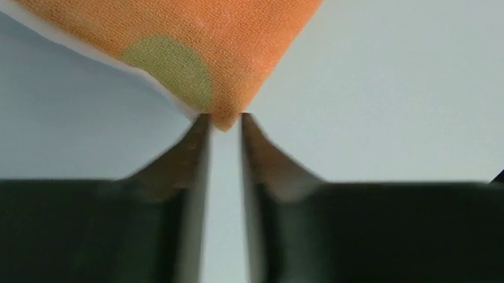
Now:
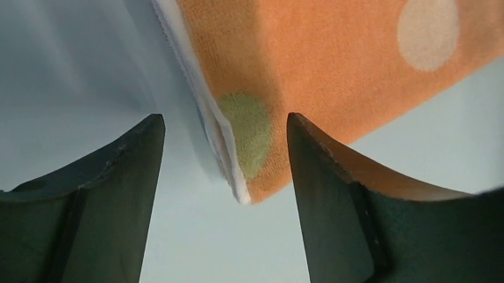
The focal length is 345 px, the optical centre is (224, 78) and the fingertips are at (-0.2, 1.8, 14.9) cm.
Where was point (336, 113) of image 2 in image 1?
[261, 3]
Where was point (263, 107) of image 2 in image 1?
[175, 39]
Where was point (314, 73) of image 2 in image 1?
out of view
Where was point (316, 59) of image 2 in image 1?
out of view
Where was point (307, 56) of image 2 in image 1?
out of view
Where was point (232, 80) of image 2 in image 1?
[122, 34]
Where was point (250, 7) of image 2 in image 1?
out of view
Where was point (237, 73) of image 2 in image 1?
[122, 25]
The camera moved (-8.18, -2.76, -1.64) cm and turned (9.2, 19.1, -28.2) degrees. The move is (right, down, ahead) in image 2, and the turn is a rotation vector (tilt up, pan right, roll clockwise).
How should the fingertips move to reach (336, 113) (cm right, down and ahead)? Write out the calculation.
Same point in image 1: (261, 3)
Lens distortion: small
Corrected for the turn = (261, 3) rotated by (-9.2, -19.1, 28.2) degrees = (167, 56)
Parallax in x = 167 - 336 = -169 px
Pixels from centre = 167 - 224 = -57 px
Depth = (focal length * move right - pixels from centre * move ahead) / parallax = (345 * (-8.18) - (-57) * (-1.64)) / (-169) = (-2822.1 - 93.48) / (-169) = -2915.58 / (-169) = 17.3 cm
Right of the camera = (x - centre x) * depth / focal length = (336 - 224) * 17.3 / 345 = 5.6 cm
Down from the camera = (y - centre y) * depth / focal length = (113 - 78) * 17.3 / 345 = 1.8 cm
From the fingertips = (right, down, depth) - fingertips = (5.6, 1.8, 17.3) - (-0.2, 1.8, 14.9) = (5.8, 0.0, 2.4) cm
Would the fingertips close on that exact spot? no
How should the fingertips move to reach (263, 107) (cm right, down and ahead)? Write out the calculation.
Same point in image 1: (175, 39)
Lens distortion: small
Corrected for the turn = (175, 39) rotated by (-9.2, -19.1, 28.2) degrees = (67, 42)
Parallax in x = 67 - 263 = -196 px
Pixels from centre = 67 - 224 = -157 px
Depth = (focal length * move right - pixels from centre * move ahead) / parallax = (345 * (-8.18) - (-157) * (-1.64)) / (-196) = (-2822.1 - 257.48) / (-196) = -3079.58 / (-196) = 15.7 cm
Right of the camera = (x - centre x) * depth / focal length = (263 - 224) * 15.7 / 345 = 1.8 cm
Down from the camera = (y - centre y) * depth / focal length = (107 - 78) * 15.7 / 345 = 1.3 cm
From the fingertips = (right, down, depth) - fingertips = (1.8, 1.3, 15.7) - (-0.2, 1.8, 14.9) = (2.0, -0.5, 0.8) cm
Would the fingertips close on that exact spot? maybe
